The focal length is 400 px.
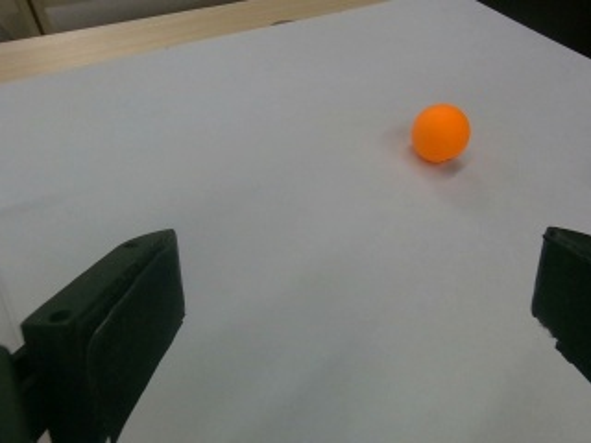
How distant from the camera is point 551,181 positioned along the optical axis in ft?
0.939

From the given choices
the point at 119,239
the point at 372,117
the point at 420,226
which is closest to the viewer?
the point at 119,239

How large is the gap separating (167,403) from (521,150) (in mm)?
302

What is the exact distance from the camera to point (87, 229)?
0.223m

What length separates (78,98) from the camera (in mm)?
295

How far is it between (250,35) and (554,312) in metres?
0.372

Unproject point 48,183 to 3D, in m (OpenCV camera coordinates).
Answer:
(-0.144, -0.022, 0.242)

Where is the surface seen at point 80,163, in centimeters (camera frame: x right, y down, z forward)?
(-13.2, -3.6, 25.4)

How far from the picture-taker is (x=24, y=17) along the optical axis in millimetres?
1243

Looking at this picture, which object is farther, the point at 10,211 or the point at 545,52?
the point at 545,52

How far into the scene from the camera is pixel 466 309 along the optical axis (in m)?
0.211

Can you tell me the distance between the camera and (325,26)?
409 mm

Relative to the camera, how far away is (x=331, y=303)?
0.206m

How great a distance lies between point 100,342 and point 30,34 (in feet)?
5.014

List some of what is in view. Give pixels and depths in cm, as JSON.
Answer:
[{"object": "orange ball", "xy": [442, 131], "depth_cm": 26.1}]

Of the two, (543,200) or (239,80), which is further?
(239,80)

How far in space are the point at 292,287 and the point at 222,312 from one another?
0.038 m

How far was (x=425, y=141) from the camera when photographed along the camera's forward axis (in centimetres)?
26.8
